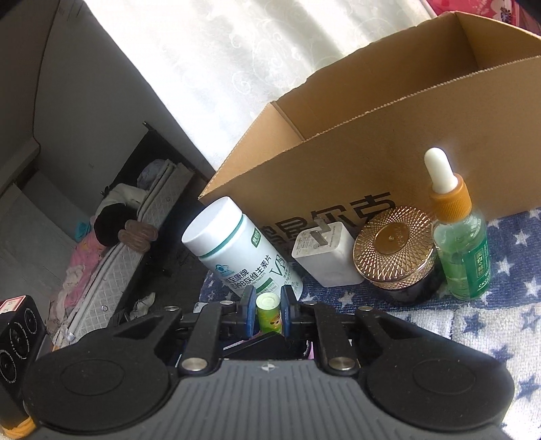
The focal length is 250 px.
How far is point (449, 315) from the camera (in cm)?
11.9
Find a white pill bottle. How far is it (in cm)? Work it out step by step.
Location: (237, 249)
Endpoints: (222, 281), (266, 239)
Size in pixels = sqrt((266 - 222)^2 + (281 - 239)^2) = 61 px
True size: about 4.8 cm
Depth = focal length * true size / size in pixels = 250 * 4.8 / 61 = 19.7 cm
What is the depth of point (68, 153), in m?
2.49
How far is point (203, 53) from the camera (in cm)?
44.7
